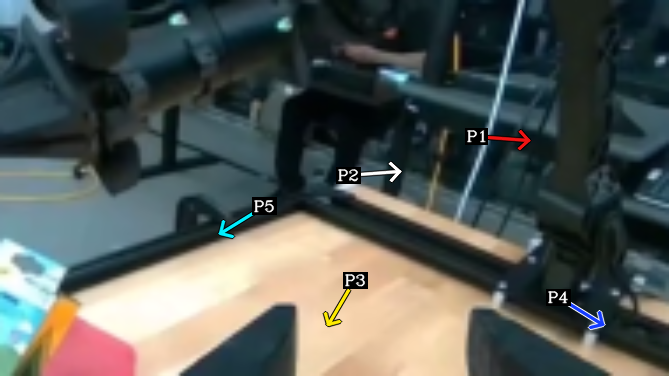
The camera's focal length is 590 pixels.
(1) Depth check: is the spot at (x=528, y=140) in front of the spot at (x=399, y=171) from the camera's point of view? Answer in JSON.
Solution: {"estimate": true}
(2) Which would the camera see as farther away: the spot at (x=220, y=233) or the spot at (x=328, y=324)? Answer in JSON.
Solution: {"estimate": "spot at (x=220, y=233)"}
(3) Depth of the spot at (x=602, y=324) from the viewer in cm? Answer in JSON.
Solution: {"estimate_cm": 64.6}
